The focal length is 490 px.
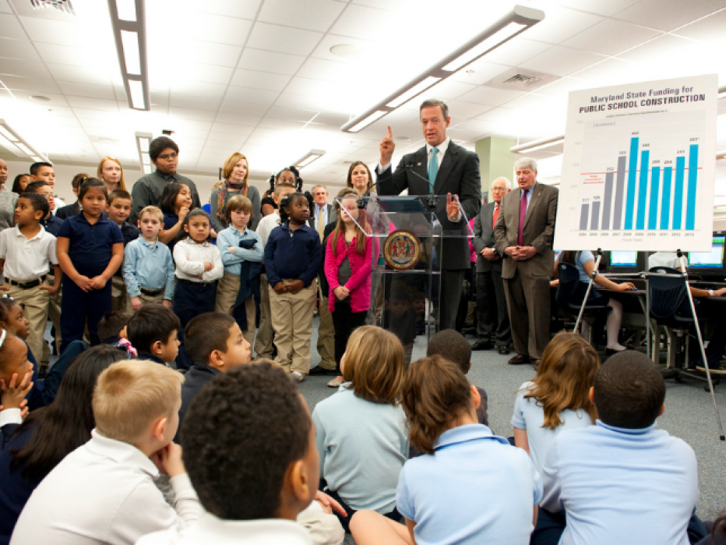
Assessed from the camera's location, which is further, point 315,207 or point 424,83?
point 424,83

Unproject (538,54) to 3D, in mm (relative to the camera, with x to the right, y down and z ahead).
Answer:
(1872, -2324, 5211)

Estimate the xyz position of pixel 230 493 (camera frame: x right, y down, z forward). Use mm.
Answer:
(-161, 269, 599)

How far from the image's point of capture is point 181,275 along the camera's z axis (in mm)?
3281

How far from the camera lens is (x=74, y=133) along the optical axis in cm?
945

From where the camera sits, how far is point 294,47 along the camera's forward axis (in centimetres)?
524

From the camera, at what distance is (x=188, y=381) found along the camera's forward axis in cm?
174

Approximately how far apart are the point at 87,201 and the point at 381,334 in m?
2.40

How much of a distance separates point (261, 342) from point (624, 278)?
12.4ft

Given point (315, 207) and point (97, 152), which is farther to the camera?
point (97, 152)

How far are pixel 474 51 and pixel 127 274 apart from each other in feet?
12.1

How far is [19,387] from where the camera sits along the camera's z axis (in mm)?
1700

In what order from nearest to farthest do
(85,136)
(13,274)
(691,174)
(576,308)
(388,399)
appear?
(388,399)
(691,174)
(13,274)
(576,308)
(85,136)

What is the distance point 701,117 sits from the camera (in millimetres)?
2400

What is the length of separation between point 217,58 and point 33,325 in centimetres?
366

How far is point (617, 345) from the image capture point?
188 inches

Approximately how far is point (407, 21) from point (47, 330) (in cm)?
517

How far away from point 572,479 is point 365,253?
2.37 m

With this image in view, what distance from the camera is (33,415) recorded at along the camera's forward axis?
4.08 ft

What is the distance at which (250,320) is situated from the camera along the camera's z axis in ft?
12.2

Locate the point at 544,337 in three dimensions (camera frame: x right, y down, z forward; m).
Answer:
(1.53, 0.55, 4.11)

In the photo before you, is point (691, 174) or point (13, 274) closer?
point (691, 174)

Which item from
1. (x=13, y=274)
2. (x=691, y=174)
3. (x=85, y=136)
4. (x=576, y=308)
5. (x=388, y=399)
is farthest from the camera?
(x=85, y=136)
